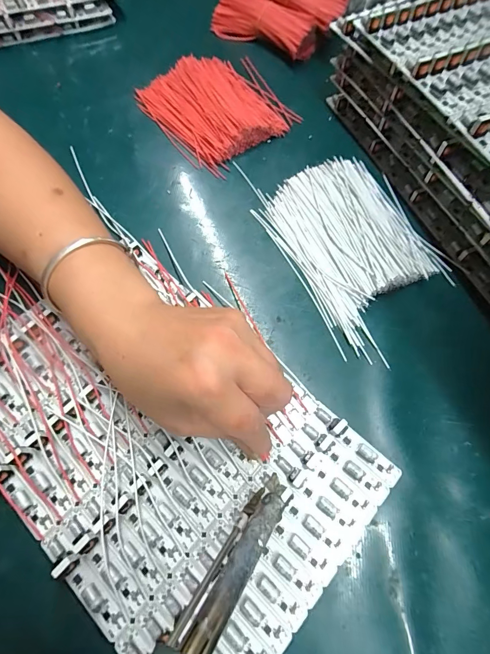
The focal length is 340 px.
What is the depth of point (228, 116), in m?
0.378
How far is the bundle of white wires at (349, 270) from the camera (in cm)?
31.0
